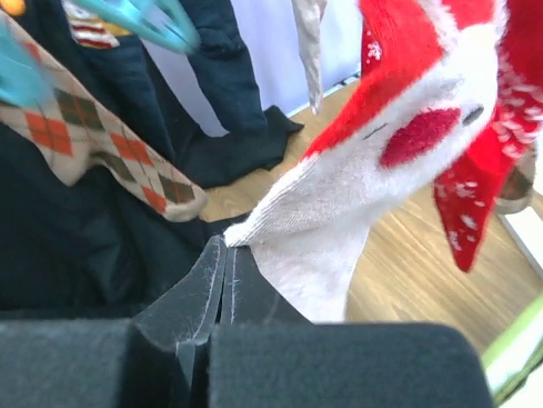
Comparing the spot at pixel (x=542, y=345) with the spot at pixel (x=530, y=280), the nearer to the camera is the spot at pixel (x=542, y=345).
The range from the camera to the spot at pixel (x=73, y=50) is 17 inches.
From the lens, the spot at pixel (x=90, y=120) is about 16 inches away.
